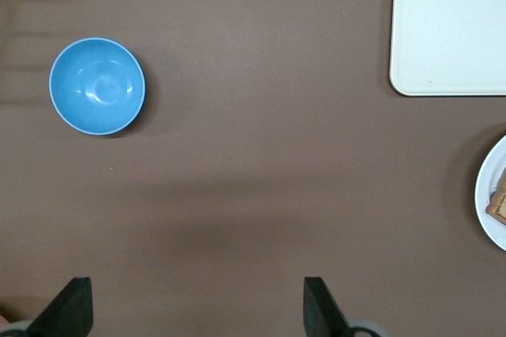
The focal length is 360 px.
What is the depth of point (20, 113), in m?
0.548
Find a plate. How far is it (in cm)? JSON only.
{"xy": [501, 154], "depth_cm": 53.4}
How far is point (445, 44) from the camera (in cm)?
53.2
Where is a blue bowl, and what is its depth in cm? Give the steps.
Position in the image: (95, 76)
Edge pixels: (49, 86), (145, 86)
Span in the image = 145 - 49 = 96 px
Real span: about 12.9 cm
Distance from the camera = focal length * real span / span in the image = 360 * 12.9 / 96 = 48.4 cm
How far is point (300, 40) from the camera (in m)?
0.533
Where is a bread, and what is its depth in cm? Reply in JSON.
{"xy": [501, 207], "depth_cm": 52.6}
